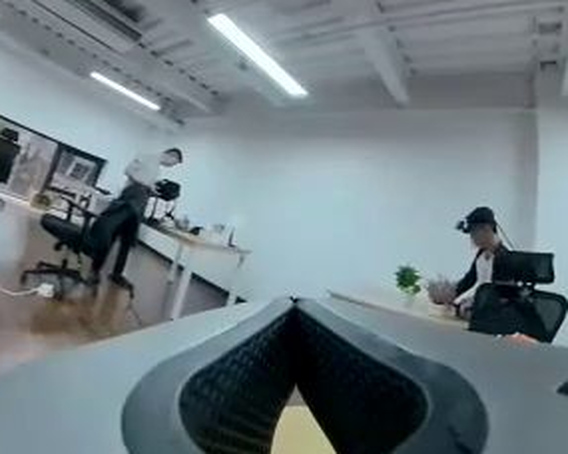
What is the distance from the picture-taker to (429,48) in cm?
227.3

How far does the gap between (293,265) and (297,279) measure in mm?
164

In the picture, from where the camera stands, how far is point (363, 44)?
2100mm

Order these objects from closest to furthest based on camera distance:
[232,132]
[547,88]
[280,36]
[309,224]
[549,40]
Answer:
[549,40], [547,88], [280,36], [309,224], [232,132]

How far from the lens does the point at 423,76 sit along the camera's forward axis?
2.75m

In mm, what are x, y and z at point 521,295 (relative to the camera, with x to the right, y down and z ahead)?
(1177, 416, 1334)

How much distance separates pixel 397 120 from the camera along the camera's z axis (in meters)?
2.96

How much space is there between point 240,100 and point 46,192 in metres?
3.73

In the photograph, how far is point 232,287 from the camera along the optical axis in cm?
336.6

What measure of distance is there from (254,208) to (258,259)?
665 mm

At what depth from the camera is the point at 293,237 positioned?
353.9 centimetres

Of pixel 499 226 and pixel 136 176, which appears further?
pixel 136 176

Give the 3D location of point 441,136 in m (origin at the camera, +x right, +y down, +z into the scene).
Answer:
(1.571, -0.839, 2.680)

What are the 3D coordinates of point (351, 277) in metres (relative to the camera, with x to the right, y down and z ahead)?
(0.671, 0.523, 3.078)

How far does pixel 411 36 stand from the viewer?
85.72 inches

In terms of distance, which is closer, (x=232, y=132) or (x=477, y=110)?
(x=477, y=110)

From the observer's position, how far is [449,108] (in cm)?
258.8

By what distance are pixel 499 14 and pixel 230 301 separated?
3.67 meters

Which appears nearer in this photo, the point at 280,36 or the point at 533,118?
the point at 533,118

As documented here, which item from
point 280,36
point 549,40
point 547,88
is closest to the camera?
point 549,40

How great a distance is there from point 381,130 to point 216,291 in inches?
114.15

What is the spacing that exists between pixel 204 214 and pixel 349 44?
3085 mm

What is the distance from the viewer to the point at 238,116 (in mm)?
4408
